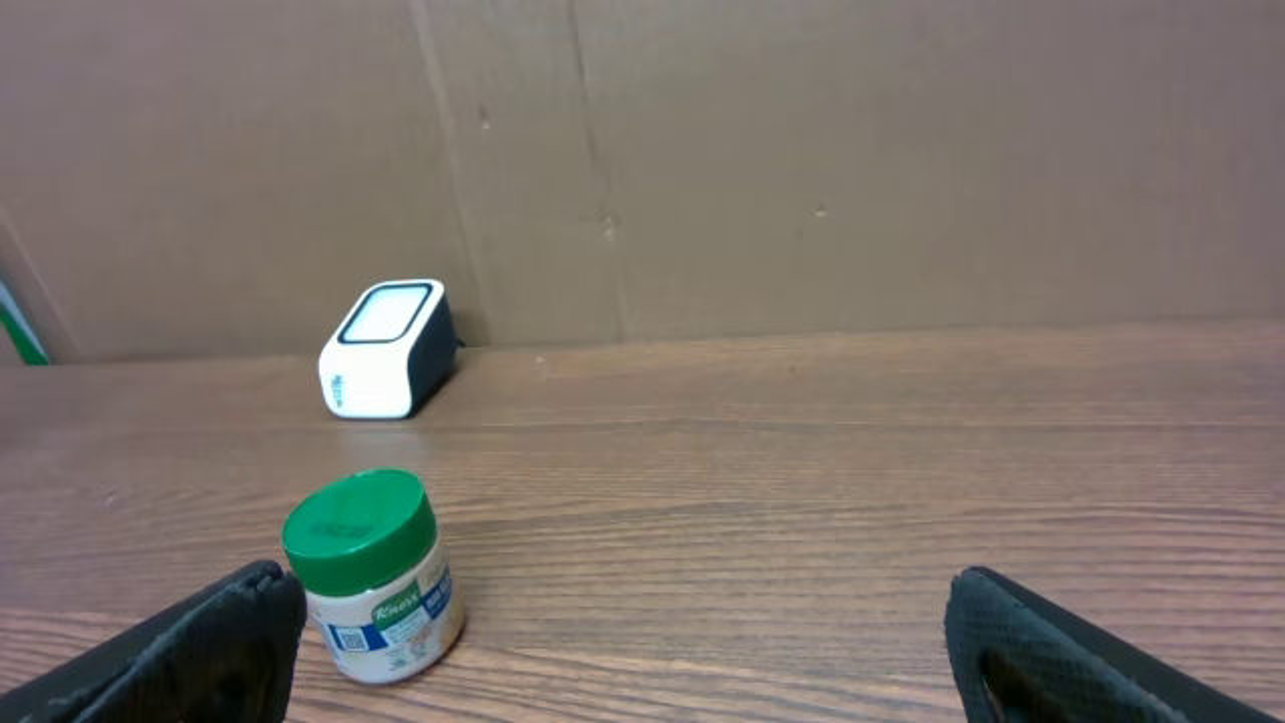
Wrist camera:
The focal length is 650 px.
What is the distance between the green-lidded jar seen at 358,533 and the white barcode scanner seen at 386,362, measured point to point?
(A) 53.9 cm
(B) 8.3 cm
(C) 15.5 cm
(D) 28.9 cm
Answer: (D)
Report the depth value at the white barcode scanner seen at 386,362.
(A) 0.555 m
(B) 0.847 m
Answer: (A)
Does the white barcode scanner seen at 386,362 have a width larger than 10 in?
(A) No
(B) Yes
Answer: (A)
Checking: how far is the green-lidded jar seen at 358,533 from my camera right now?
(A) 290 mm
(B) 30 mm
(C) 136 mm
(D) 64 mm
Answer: (A)
